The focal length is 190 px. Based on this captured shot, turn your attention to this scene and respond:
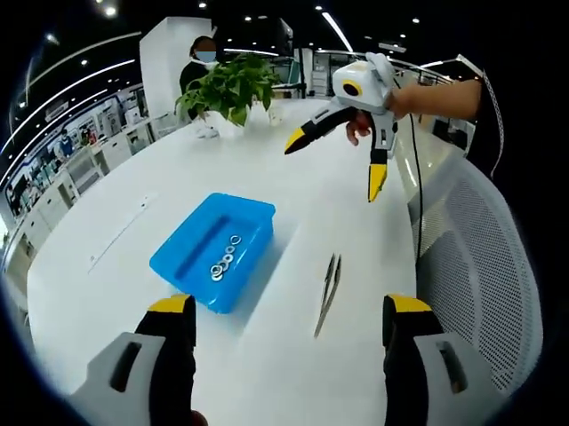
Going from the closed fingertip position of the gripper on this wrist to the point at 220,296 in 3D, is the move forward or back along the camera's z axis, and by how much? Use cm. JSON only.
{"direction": "forward", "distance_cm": 5.9}

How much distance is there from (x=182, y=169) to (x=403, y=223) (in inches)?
23.37

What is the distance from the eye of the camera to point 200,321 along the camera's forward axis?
7.44 inches

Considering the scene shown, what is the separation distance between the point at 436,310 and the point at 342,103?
1.130ft

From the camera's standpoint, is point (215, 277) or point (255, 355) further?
point (215, 277)

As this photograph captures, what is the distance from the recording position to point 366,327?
0.18 meters

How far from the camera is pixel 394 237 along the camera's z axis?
0.28 m

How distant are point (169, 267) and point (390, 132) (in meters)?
0.37

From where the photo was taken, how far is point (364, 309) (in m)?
0.20

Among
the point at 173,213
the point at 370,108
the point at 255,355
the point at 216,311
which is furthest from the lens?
the point at 173,213

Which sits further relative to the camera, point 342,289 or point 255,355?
point 342,289

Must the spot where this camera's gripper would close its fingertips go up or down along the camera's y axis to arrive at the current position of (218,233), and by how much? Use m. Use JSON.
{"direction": "up", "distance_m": 0.025}

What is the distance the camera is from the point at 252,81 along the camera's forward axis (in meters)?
0.52

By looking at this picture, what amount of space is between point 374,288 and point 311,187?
9.69 inches

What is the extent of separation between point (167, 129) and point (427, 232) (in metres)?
3.06

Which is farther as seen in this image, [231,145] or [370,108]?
[231,145]

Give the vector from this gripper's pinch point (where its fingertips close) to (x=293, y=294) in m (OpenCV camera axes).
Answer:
(0.004, 0.044, 0.107)

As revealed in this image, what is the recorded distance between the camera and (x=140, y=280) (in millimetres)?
224

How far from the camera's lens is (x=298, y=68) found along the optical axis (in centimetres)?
138.1

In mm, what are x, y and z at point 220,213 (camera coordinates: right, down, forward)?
(-121, 0, 320)

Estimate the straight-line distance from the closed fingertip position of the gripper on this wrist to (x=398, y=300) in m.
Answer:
0.07

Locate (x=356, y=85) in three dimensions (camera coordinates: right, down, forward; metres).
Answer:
(0.084, -0.159, 0.182)

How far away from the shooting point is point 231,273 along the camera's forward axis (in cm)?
19.1

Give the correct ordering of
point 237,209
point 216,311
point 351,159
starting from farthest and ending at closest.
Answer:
1. point 351,159
2. point 237,209
3. point 216,311

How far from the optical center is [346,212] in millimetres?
335

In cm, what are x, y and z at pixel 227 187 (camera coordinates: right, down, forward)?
(-13.9, -5.9, 41.0)

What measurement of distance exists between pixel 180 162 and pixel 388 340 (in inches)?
26.43
